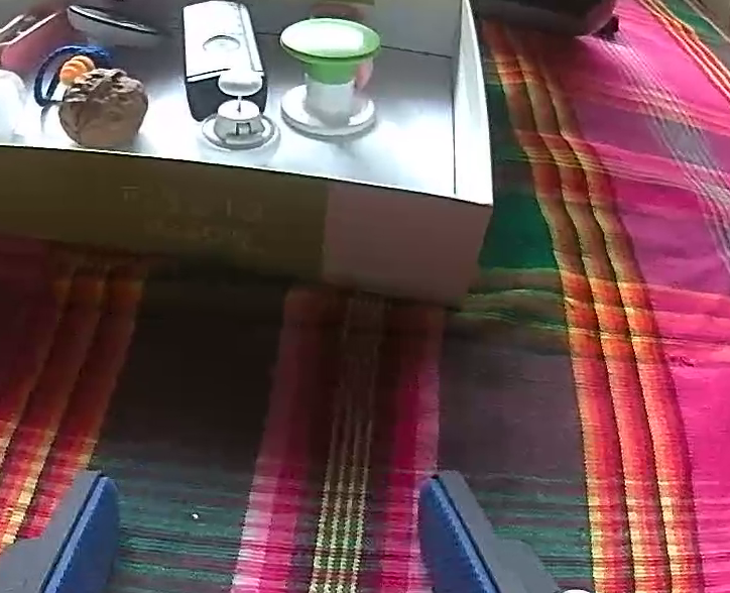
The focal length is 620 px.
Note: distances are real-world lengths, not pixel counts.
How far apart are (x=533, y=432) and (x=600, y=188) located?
0.347ft

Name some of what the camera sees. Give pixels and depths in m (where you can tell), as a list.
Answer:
- shallow green box (125, 212): 0.146 m
- green-topped cup (327, 50): 0.187 m
- black remote (223, 50): 0.197 m
- small clear stand (237, 119)

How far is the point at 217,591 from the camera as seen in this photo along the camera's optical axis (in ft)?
0.354

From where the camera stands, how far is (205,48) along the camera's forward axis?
0.654 feet

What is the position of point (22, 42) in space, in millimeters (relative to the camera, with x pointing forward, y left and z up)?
(215, 138, 109)

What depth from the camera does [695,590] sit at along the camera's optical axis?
0.383 feet

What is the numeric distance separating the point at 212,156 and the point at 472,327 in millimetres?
98

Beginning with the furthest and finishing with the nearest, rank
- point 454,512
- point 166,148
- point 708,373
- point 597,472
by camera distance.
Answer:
point 166,148
point 708,373
point 597,472
point 454,512

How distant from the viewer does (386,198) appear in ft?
0.451

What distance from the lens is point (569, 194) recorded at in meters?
0.202

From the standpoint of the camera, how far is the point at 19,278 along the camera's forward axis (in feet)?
0.496

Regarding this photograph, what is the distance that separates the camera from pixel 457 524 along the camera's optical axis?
0.318 ft

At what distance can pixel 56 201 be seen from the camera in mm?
145

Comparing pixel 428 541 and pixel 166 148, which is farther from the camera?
pixel 166 148

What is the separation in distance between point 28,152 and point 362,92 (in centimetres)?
12.8

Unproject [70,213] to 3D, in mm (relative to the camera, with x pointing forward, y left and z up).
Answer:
(148, 76, 23)

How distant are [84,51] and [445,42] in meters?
0.147

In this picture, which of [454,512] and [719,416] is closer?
[454,512]
